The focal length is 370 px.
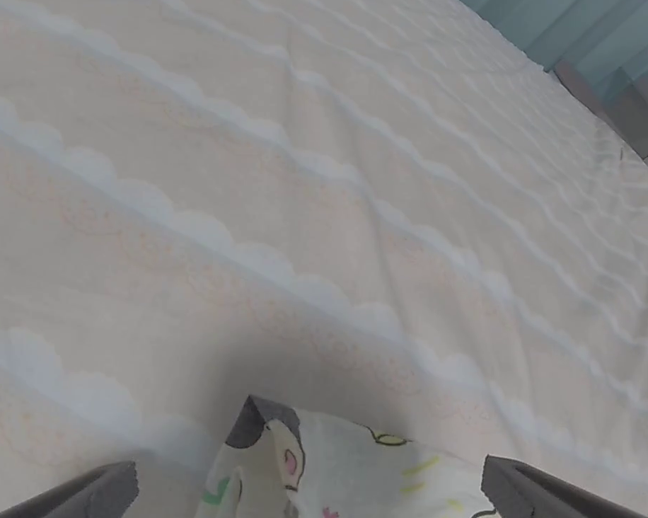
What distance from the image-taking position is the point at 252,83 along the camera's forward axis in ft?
0.686

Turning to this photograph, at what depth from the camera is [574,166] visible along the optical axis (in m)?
0.489

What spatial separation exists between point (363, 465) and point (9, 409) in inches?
4.80

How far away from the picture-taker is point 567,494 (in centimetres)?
6.0

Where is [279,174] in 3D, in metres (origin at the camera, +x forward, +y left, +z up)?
(0.182, 0.022, 0.043)

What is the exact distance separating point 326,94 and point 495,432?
0.759 feet

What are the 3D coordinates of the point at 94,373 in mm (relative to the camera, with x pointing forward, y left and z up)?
(102, 74, -36)

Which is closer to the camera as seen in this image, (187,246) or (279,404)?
(279,404)

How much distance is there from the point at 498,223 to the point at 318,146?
0.157 meters

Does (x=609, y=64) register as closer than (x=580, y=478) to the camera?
No

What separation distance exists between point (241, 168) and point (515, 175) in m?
0.286

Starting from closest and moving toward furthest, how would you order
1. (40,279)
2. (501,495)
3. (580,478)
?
(501,495)
(40,279)
(580,478)

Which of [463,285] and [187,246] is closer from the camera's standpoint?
[187,246]

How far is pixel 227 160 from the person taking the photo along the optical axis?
0.562 feet

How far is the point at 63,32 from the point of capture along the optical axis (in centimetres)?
16.1

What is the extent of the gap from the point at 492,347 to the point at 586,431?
11.5 centimetres

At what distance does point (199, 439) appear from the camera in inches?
4.25

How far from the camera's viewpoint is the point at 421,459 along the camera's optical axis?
133mm

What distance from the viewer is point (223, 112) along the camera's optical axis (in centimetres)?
18.6

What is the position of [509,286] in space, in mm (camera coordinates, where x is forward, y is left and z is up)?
(237, -128, -18)

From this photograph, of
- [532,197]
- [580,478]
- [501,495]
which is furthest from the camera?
[532,197]

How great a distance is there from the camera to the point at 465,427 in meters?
0.159

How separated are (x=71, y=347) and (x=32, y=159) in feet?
0.272
